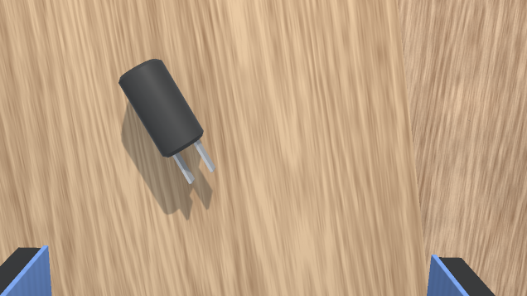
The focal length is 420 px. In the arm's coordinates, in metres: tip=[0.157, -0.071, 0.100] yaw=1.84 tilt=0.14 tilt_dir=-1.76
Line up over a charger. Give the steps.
Charger: pixel (164, 112)
Where the gripper would land: (270, 155)
Offset right in the image: about -0.049 m
Offset up in the image: about 0.025 m
Image right, in the arm's axes = (cos(yaw), sin(yaw)) = (cos(1.84), sin(1.84)) = (-0.266, 0.964)
Image up, in the arm's axes = (-sin(yaw), cos(yaw)) = (-0.964, -0.266)
Move = offset right * image right + offset up * image up = -0.049 * (-0.266, 0.964) + 0.025 * (-0.964, -0.266) = (-0.011, -0.054) m
Target = tip + move = (0.157, -0.071) + (-0.011, -0.054) = (0.146, -0.125) m
Distance to move = sqrt((-0.011)^2 + (-0.054)^2) = 0.055 m
Lined up before the move (within 0.02 m)? 0.055 >= 0.02, so no
